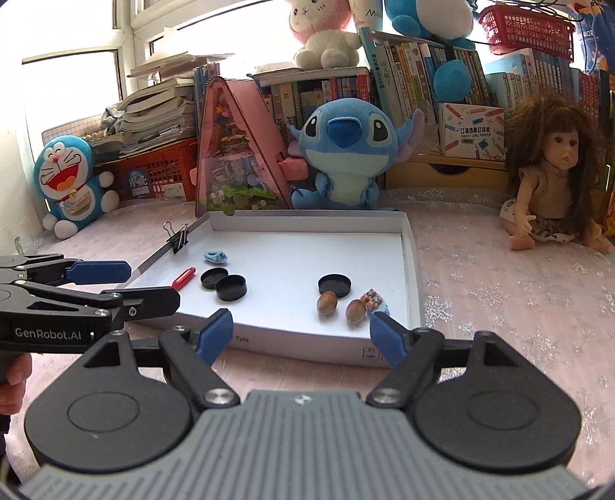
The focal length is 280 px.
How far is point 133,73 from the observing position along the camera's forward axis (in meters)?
0.481

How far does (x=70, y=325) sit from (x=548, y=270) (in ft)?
1.460

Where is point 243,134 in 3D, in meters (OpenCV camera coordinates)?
(-0.095, -0.175, 0.424)

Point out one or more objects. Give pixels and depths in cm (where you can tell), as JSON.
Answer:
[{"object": "shallow white cardboard tray", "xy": [408, 246]}, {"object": "small blue beaded trinket", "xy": [375, 302], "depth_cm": 24.6}, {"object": "black binder clip", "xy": [178, 239], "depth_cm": 36.1}]

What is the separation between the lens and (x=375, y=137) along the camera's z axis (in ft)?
1.203

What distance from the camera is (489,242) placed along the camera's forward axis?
337 mm

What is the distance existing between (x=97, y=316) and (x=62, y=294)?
32 millimetres

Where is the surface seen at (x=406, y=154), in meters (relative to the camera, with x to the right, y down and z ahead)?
(0.162, -0.143, 0.418)

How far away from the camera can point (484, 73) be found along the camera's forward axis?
15.36 inches

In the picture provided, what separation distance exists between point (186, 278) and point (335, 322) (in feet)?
0.600

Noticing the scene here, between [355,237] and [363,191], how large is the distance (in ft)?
0.235

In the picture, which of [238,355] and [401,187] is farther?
[401,187]

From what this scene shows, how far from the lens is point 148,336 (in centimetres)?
24.3

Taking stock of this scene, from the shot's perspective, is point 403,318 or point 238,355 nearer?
point 238,355

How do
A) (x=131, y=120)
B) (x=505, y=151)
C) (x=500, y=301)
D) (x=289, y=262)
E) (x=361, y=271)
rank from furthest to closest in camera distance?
(x=131, y=120) > (x=505, y=151) > (x=289, y=262) > (x=361, y=271) > (x=500, y=301)

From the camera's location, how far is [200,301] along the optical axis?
0.289 m

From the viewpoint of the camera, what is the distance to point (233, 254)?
0.373m

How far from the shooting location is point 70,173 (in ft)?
1.599
